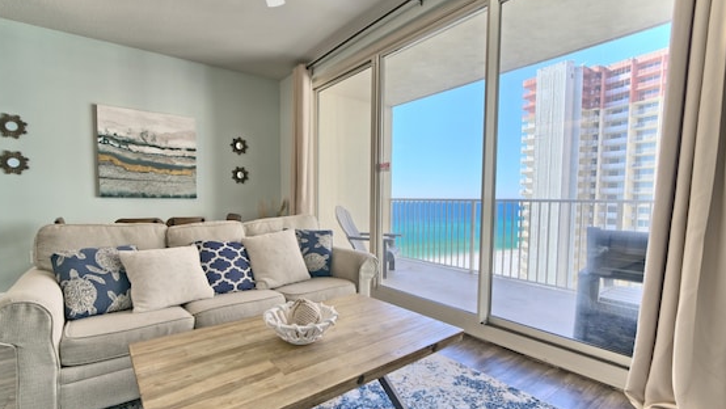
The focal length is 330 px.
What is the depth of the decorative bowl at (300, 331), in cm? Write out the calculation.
Endpoints: (263, 320), (337, 317)
Actual size ≈ 28.1 cm
Size in the image = √((337 - 263)² + (320 - 317)²) = 74 px
Distance from the camera = focal length × actual size / size in the image = 330 × 28.1 / 74 = 125.3 cm
